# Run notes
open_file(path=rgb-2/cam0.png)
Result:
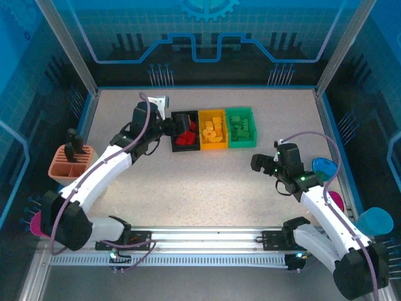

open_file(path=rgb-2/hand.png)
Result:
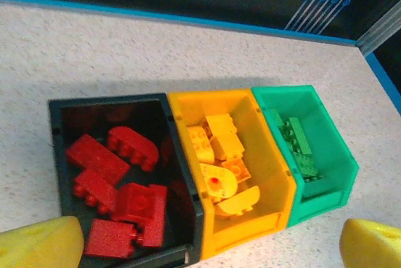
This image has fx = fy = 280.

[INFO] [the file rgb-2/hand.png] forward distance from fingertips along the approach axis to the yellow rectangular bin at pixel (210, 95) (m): 0.261
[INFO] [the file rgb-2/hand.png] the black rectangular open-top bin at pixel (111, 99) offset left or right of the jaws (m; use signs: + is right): -0.101
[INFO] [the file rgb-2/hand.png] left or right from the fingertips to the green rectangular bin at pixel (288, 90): right
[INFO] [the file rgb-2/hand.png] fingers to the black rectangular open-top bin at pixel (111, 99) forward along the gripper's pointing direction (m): 0.203
